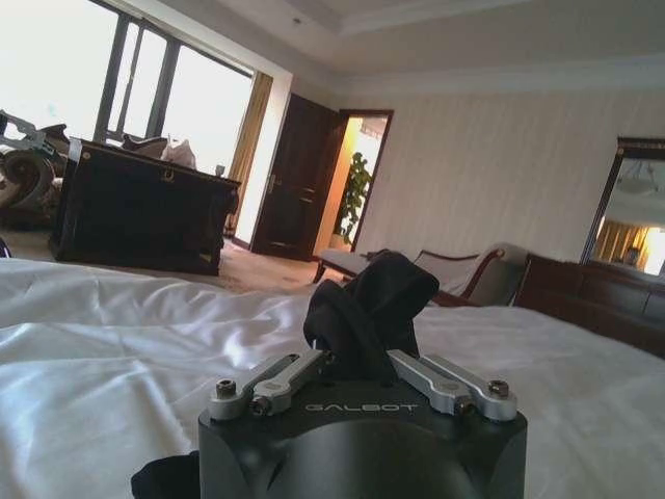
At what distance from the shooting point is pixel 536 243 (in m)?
3.434

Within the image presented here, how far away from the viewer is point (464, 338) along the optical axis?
84.7 centimetres

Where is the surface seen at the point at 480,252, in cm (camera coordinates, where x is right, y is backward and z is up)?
(140.6, -375.7, 0.2)

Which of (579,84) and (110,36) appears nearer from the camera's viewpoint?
(579,84)

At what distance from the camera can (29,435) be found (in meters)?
0.275

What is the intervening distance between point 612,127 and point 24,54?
5124 millimetres

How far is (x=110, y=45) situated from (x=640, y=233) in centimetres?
507.0

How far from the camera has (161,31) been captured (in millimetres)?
4427

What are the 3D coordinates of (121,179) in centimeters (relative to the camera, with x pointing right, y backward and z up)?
(-145.4, -283.9, 51.3)

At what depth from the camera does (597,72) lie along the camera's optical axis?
326.7 cm

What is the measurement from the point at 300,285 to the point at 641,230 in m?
2.764

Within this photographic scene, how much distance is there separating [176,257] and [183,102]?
236.6 centimetres

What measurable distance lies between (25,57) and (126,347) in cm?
461.5

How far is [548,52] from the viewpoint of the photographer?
130.64 inches

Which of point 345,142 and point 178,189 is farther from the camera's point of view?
point 345,142

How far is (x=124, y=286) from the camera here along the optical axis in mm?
565

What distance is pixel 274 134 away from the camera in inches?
195.67

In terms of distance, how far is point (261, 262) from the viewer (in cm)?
457.1

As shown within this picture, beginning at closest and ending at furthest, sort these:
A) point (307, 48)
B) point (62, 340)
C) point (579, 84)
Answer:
1. point (62, 340)
2. point (579, 84)
3. point (307, 48)

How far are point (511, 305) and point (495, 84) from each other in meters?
2.177

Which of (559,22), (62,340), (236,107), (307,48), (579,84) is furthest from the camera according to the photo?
(236,107)

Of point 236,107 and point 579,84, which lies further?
point 236,107

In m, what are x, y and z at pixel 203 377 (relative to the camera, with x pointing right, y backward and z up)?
(-0.124, -0.402, -0.124)
